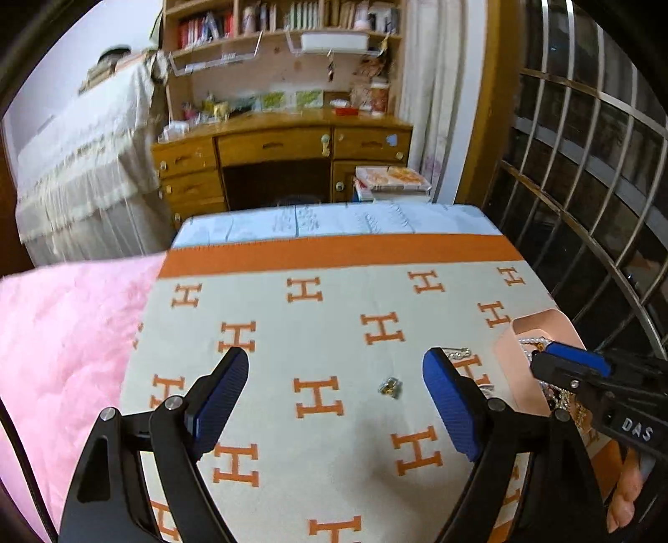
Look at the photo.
Let me check the distance from the point at x=308, y=307 to the point at x=363, y=150. (in cm) Round it.
91
Let me check the distance from the point at x=321, y=342 to the point at x=300, y=101. (in cm) Round it.
148
depth from camera for the point at x=454, y=351
(in cm) Round it.
28
Out of the point at x=308, y=307 and the point at x=300, y=101, which is closer in?
point at x=308, y=307
What is the depth value of the point at x=283, y=181 (cm)? Round it.
117
How far does the point at x=341, y=454 lie from the point of view of this shot (cm)? Round it.
20
Given the point at x=363, y=150 and the point at x=321, y=342, return the one closer to the camera.
point at x=321, y=342
